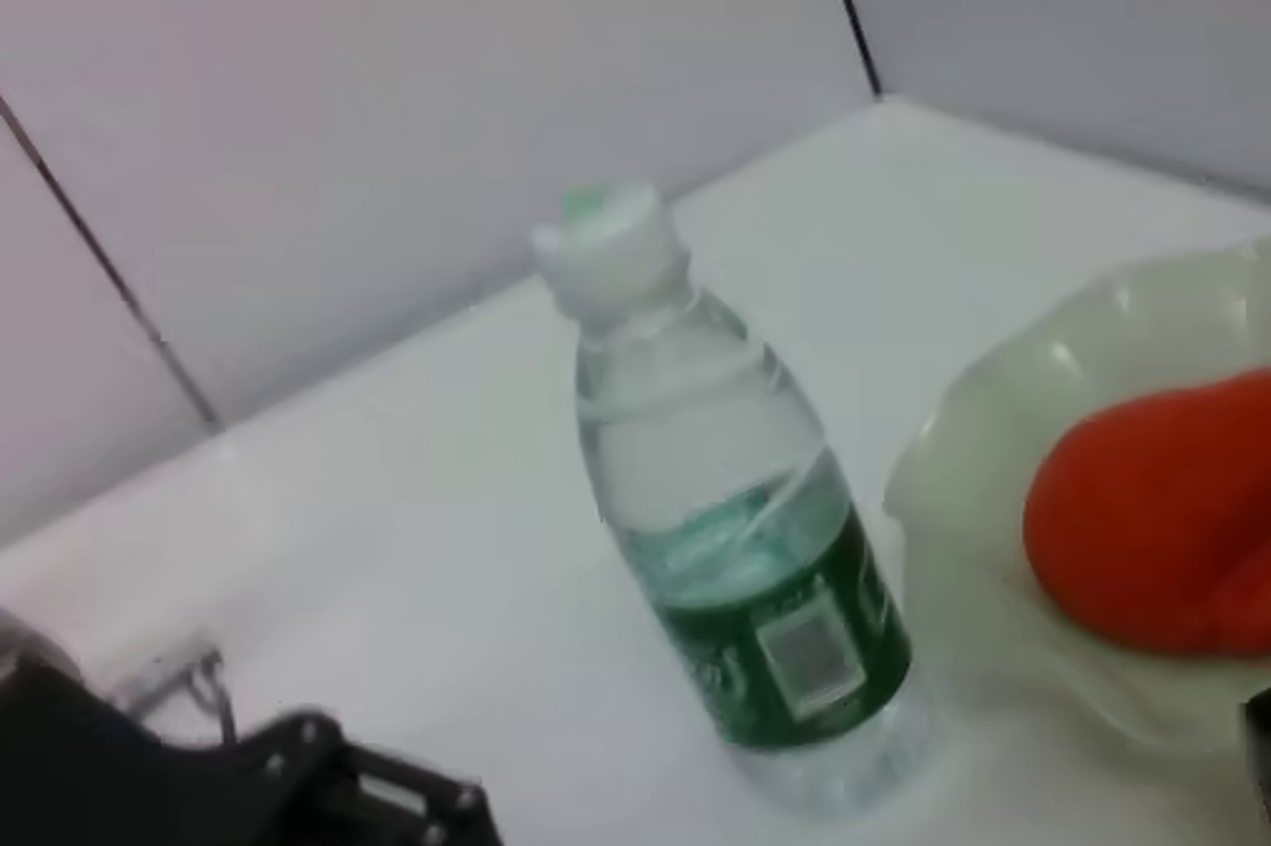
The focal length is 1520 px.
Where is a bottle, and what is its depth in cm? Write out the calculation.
Location: (744, 535)
Edge pixels: (622, 551), (826, 442)
Apparent span = sqrt((826 - 622)^2 + (551 - 442)^2) = 231 px
Actual span ≈ 5.7 cm
Distance = focal length * actual span / apparent span = 1520 * 5.7 / 231 = 37.5 cm
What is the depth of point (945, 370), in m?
0.594
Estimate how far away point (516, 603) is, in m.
0.558
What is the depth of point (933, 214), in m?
0.715
